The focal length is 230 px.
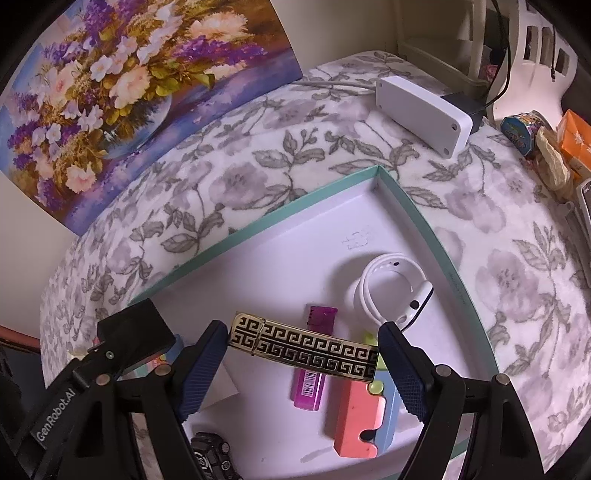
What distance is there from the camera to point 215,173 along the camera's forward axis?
26.8cm

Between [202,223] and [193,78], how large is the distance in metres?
0.236

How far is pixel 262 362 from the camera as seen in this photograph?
0.165 metres

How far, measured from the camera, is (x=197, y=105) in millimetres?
298

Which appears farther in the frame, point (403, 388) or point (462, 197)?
point (462, 197)

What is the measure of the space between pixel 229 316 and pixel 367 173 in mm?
169

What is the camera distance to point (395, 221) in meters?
0.180

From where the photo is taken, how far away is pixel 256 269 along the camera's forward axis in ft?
0.651

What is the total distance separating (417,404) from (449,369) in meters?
0.018

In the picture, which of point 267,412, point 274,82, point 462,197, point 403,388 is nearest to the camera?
point 403,388

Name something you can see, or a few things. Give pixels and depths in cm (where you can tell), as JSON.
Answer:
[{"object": "black toy car", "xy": [212, 459]}, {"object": "black-and-gold patterned bracelet", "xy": [302, 347]}, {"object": "white smartwatch", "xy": [393, 289], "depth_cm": 16.0}, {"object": "pink-and-blue case", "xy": [365, 420], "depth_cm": 11.1}, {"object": "white adapter box", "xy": [421, 114], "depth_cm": 18.5}, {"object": "purple lighter", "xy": [310, 391], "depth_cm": 13.7}]

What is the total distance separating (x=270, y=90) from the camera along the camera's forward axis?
0.316 meters

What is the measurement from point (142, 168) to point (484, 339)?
0.511 m

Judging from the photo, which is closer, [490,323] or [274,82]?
[490,323]

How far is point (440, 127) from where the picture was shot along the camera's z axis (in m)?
0.173

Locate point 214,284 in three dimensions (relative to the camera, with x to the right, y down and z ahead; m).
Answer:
(-0.077, 0.041, 0.205)

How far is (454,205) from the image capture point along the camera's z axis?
17.2cm

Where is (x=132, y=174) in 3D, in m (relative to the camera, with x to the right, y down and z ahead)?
(-0.303, -0.130, 0.338)
